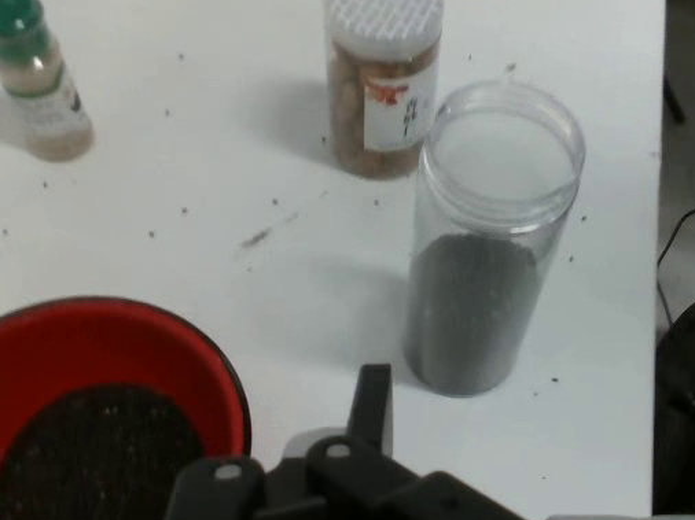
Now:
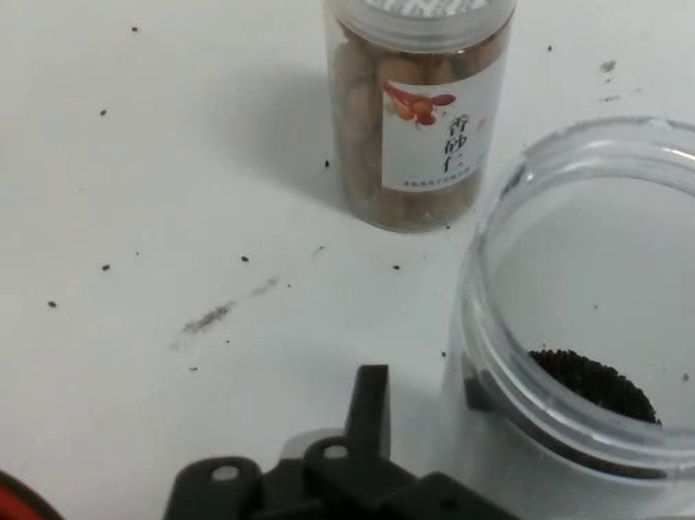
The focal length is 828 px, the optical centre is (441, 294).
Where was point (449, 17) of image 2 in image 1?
[403, 39]
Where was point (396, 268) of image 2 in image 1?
[376, 202]
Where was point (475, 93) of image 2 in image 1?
[421, 84]
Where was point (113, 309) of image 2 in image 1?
[192, 236]
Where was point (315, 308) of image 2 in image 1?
[324, 230]
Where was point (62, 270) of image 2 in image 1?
[155, 214]
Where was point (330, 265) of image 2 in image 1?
[331, 204]
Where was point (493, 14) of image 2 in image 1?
[428, 36]
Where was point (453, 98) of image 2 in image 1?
[408, 86]
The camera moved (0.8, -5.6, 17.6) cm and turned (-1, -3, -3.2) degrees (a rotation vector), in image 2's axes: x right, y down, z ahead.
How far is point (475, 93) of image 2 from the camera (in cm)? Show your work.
Same point in image 1: (421, 84)
Lens distortion: small
With the camera's turn undone = (421, 84) rotated by (1, 3, 3.2) degrees = (477, 69)
Disparity in y = 69 - 93 = -24 px
Pixels from centre = 69 - 294 = -225 px
Depth = (focal length * move down - pixels from centre * move ahead) / disparity = (828 * (-5.6) - (-225) * 17.6) / (-24) = (-4636.8 - (-3960)) / (-24) = -676.8 / (-24) = 28.2 cm
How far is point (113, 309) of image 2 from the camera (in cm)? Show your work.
Same point in image 1: (192, 236)
Lens distortion: small
With the camera's turn undone = (192, 236) rotated by (1, 3, 3.2) degrees = (242, 210)
Disparity in x = 242 - 113 = 129 px
Pixels from centre = 242 - 441 = -199 px
Depth = (focal length * move right - pixels from centre * move ahead) / disparity = (828 * 0.8 - (-199) * 17.6) / 129 = (662.4 - (-3502.4)) / 129 = 4164.8 / 129 = 32.3 cm
